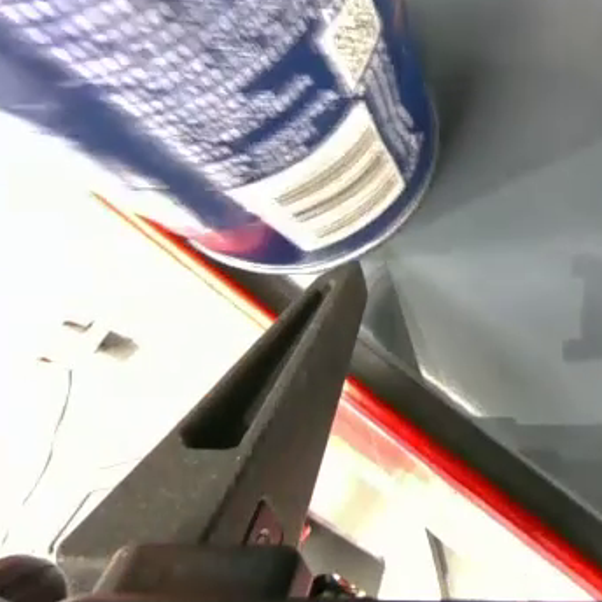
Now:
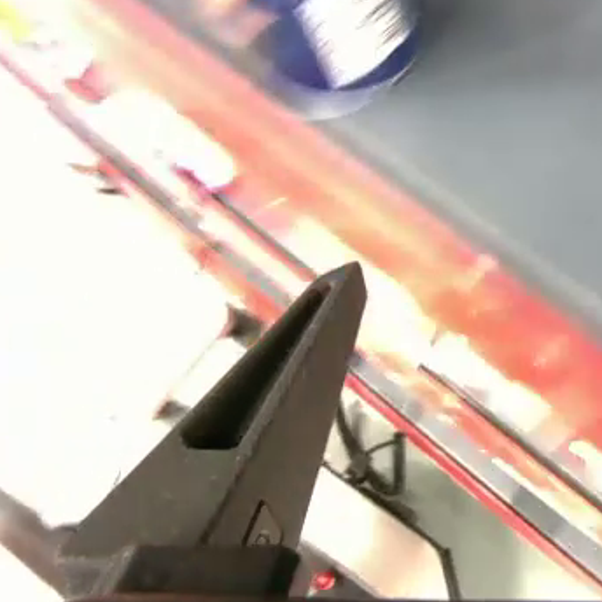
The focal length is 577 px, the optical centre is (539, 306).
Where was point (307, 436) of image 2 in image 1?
on the gripper
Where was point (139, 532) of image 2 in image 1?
on the gripper
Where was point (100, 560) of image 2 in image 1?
on the gripper
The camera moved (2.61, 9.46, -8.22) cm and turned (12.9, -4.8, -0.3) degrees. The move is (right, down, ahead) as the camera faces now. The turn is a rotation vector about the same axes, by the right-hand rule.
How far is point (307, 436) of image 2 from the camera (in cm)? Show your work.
Same point in image 1: it moves with the camera, so can't triangulate
Depth by eye ≈ 9.9 cm
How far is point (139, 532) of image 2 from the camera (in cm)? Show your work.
Same point in image 1: it moves with the camera, so can't triangulate
Depth by eye ≈ 6.8 cm
